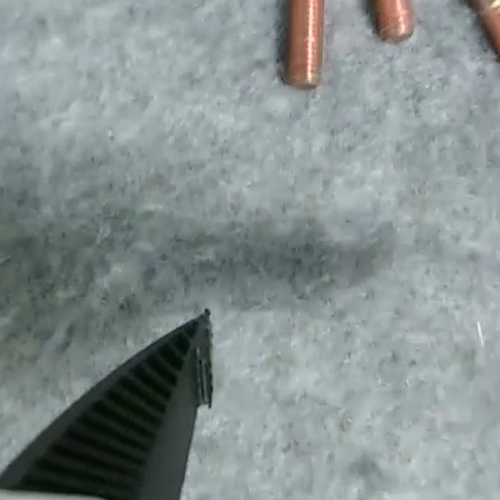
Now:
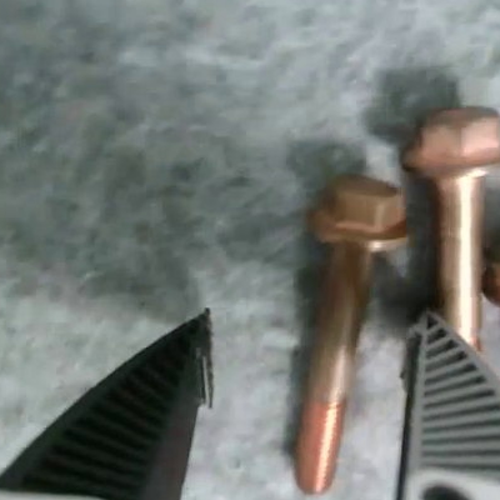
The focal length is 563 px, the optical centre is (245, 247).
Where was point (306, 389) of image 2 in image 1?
out of view
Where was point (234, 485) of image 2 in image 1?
[240, 101]
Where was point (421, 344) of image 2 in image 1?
on the gripper
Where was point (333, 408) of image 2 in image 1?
out of view
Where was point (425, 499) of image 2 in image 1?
on the gripper
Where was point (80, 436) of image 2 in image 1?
on the gripper
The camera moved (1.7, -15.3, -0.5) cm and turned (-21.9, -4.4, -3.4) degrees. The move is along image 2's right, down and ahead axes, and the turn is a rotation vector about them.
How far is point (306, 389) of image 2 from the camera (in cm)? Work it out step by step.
In image 1: out of view, so can't triangulate
Estimated depth ≈ 12.1 cm
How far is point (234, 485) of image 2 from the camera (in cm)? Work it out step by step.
In image 1: (240, 101)
Lens distortion: small
Without the rotation = (240, 101) rotated by (21.9, 4.4, 3.4) degrees = (305, -168)
Shift in y = -168 − 485 = -653 px
Pixels from centre = -168 − 247 = -415 px
Depth = (focal length × move down − pixels from centre × move ahead) / shift = (563 × (-15.3) − (-415) × (-0.5)) / (-653) = (-8613.9 − 207.5) / (-653) = -8821.4 / (-653) = 13.5 cm
